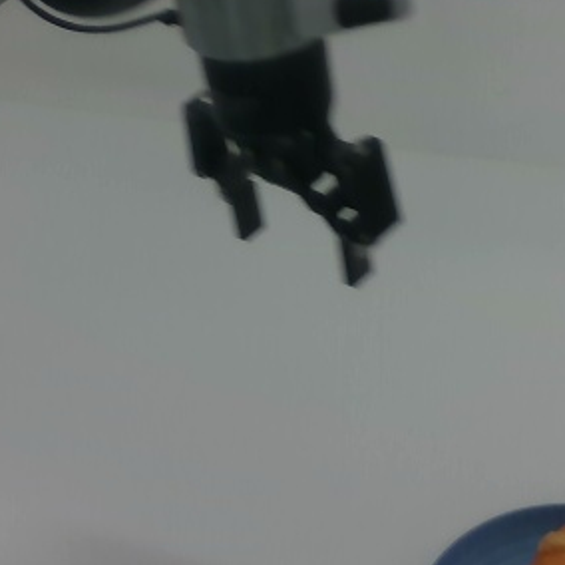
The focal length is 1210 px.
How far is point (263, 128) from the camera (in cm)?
68.1
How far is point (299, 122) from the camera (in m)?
0.682
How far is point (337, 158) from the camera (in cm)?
69.4
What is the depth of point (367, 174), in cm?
68.5
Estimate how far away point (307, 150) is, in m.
0.698
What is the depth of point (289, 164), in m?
0.709
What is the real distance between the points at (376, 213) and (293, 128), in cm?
7.6
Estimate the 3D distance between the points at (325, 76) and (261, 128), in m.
0.047
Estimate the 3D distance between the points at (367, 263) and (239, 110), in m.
0.131
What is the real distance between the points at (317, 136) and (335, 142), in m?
0.013
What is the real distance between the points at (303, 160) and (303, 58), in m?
0.069
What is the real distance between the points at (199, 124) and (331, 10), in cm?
14.8
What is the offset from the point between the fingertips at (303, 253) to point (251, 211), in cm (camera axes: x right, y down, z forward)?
-3.4, -2.7, 1.8
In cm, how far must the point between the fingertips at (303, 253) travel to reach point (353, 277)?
5.1
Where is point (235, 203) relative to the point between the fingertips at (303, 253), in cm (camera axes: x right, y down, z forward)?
-4.4, -3.2, 0.3
